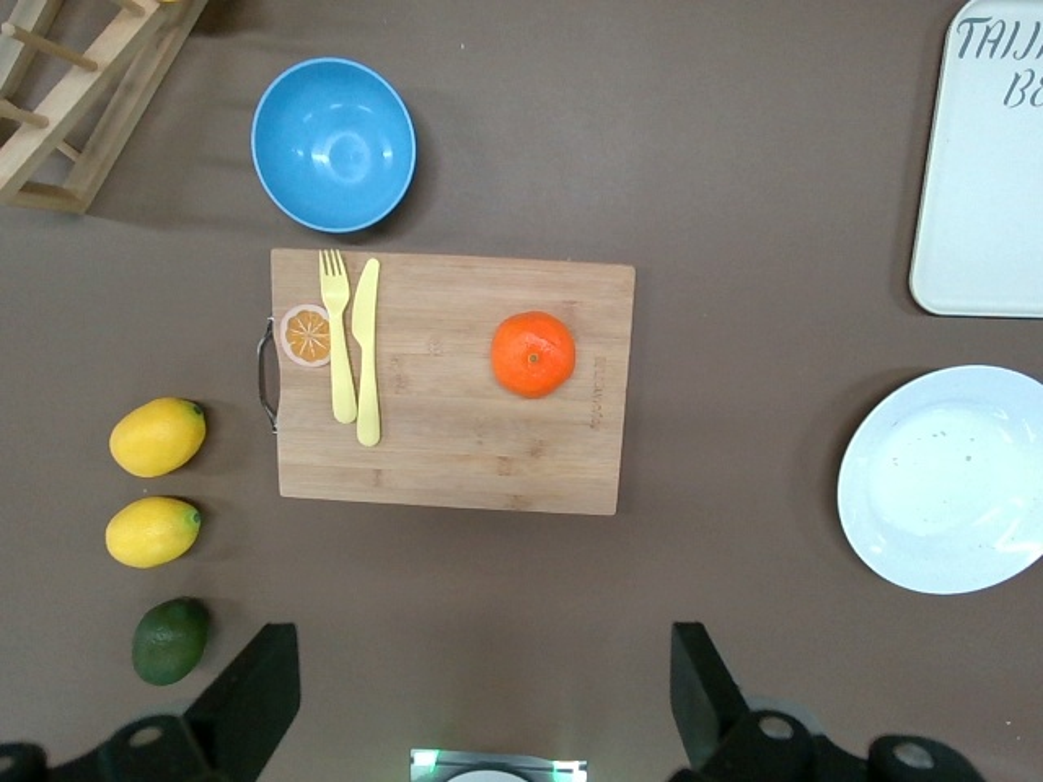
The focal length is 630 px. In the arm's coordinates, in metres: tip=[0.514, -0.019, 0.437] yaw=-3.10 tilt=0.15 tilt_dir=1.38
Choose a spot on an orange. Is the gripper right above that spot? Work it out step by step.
Orange: pixel (533, 349)
Going straight down, the gripper lands at: (530, 366)
Gap right in the picture ≈ 0.003 m
Gap up in the picture ≈ 0.014 m
Picture right, in the arm's axes = (cos(yaw), sin(yaw)) = (cos(-3.10), sin(-3.10)) = (-0.999, -0.042)
Picture up, in the arm's axes = (-sin(yaw), cos(yaw)) = (0.042, -0.999)
Move = gap right × picture right + gap up × picture up = 0.003 × (-0.999, -0.042) + 0.014 × (0.042, -0.999) = (-0.002, -0.014) m
Goal = tip + move = (0.514, -0.019) + (-0.002, -0.014) = (0.512, -0.033) m
Length of the move = √((-0.002)² + (-0.014)²) = 0.014 m
Lined up (within 0.02 m)? 0.014 < 0.02, so yes
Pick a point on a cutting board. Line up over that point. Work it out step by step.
Cutting board: pixel (465, 443)
Going straight down, the gripper lands at: (530, 366)
Gap right in the picture ≈ -0.066 m
Gap up in the picture ≈ -0.085 m
Picture right, in the arm's axes = (cos(yaw), sin(yaw)) = (cos(-3.10), sin(-3.10)) = (-0.999, -0.042)
Picture up, in the arm's axes = (-sin(yaw), cos(yaw)) = (0.042, -0.999)
Move = gap right × picture right + gap up × picture up = -0.066 × (-0.999, -0.042) + (-0.085) × (0.042, -0.999) = (0.062, 0.088) m
Goal = tip + move = (0.514, -0.019) + (0.062, 0.088) = (0.576, 0.069) m
Length of the move = √(0.062² + 0.088²) = 0.108 m
Lined up already (within 0.02 m)? 0.108 ≥ 0.02, so no
